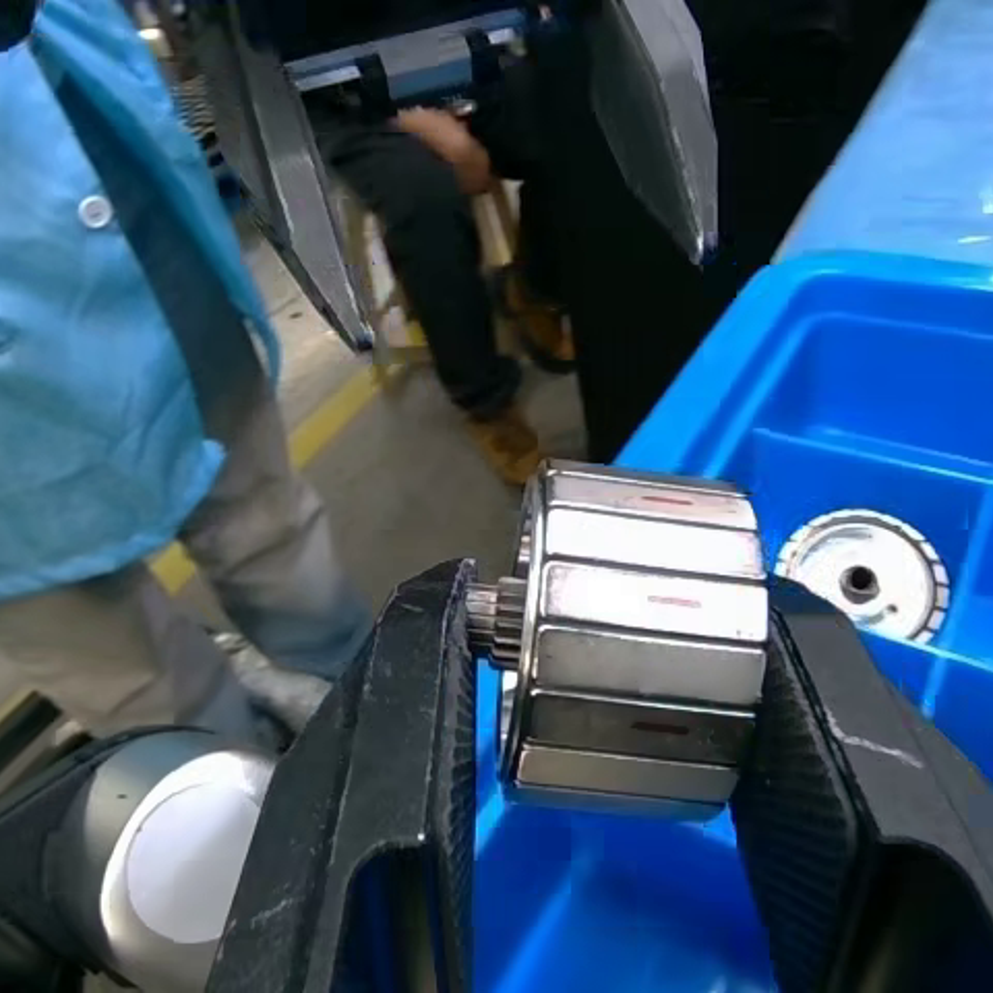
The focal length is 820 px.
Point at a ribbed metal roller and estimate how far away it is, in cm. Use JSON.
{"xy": [621, 632], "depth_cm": 7.7}
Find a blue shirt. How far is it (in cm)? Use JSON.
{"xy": [42, 495], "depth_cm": 55.1}
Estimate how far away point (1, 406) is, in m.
0.502
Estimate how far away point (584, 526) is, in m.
0.084
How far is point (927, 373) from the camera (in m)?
0.220
